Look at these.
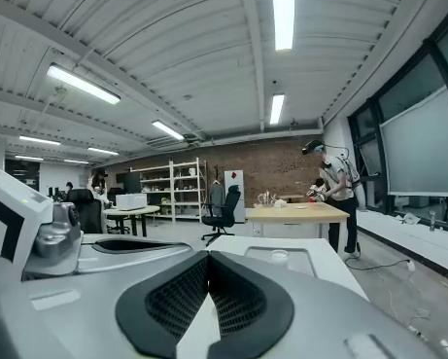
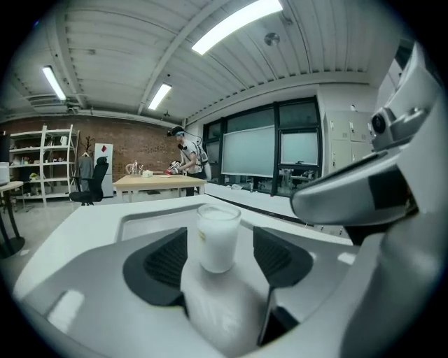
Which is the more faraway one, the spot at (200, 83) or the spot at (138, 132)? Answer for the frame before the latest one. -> the spot at (138, 132)
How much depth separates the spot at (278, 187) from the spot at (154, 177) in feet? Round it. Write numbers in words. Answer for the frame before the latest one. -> two feet
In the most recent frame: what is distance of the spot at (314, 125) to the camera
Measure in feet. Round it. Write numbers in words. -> four feet
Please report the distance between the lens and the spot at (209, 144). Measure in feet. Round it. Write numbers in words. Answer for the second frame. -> ten feet
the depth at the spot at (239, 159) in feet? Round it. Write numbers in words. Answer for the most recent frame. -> eight feet
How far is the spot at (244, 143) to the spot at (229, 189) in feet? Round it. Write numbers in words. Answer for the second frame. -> four feet
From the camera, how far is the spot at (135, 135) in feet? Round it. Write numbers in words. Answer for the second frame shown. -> eight feet
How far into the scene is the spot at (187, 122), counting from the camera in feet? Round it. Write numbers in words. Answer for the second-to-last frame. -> ten feet
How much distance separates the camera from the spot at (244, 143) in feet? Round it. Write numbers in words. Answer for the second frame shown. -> eight feet
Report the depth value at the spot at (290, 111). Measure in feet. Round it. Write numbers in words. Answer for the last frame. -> five feet
